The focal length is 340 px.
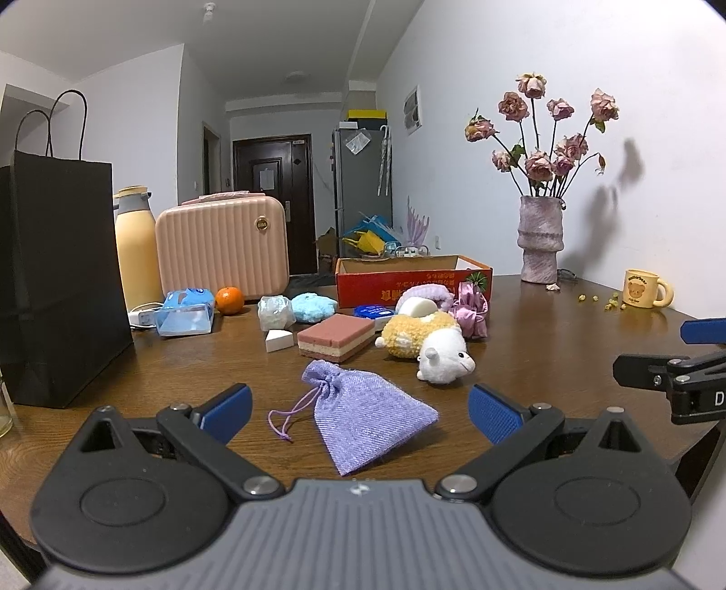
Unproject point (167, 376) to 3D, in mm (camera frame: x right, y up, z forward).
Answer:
(-266, -99, 403)

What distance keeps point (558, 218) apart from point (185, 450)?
95.6cm

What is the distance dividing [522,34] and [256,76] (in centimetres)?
350.9

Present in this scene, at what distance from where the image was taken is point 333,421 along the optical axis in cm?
27.4

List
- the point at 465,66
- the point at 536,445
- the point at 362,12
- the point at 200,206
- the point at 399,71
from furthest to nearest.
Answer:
the point at 399,71
the point at 362,12
the point at 465,66
the point at 200,206
the point at 536,445

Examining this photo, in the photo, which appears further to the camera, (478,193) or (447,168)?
(447,168)

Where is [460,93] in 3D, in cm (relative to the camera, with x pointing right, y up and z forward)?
(54.7, 115.4, 155.6)

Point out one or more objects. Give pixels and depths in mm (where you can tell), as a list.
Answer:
- yellow-and-white plush sheep (431, 342): 381 mm
- white wedge sponge (278, 339): 483 mm
- pink layered sponge (336, 336): 448 mm
- satin scrunchie (472, 312): 474 mm
- tissue pack (183, 312): 535 mm
- red cardboard box (408, 283)

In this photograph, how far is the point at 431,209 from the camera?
226.6 centimetres

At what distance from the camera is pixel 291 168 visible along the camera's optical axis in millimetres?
4698

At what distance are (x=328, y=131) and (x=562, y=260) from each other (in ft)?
14.748

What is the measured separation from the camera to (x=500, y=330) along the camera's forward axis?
1.723 ft

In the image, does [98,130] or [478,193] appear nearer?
[478,193]

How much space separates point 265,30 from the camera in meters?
2.239

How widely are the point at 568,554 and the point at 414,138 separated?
108.29 inches

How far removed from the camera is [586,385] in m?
0.334

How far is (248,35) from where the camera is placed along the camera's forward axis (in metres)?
2.290

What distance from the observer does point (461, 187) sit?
1757 millimetres
